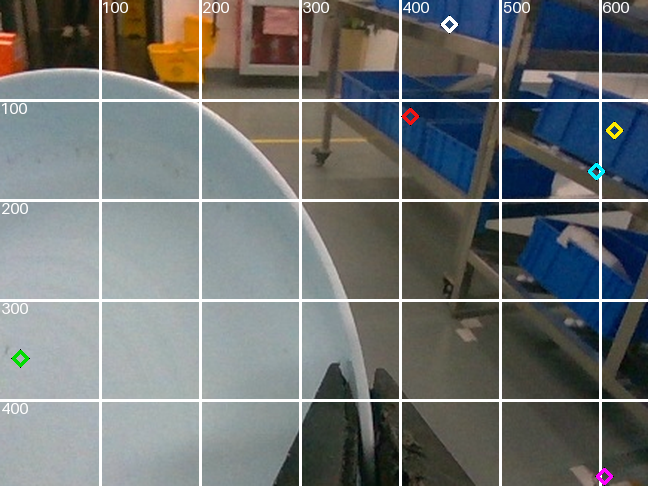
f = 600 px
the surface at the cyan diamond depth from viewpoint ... 1.50 m
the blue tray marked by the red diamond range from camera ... 2.46 m
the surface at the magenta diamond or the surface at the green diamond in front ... the surface at the green diamond
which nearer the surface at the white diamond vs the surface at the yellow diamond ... the surface at the yellow diamond
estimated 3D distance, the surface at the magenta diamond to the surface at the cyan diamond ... 0.77 m
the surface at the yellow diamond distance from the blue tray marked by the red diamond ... 1.07 m
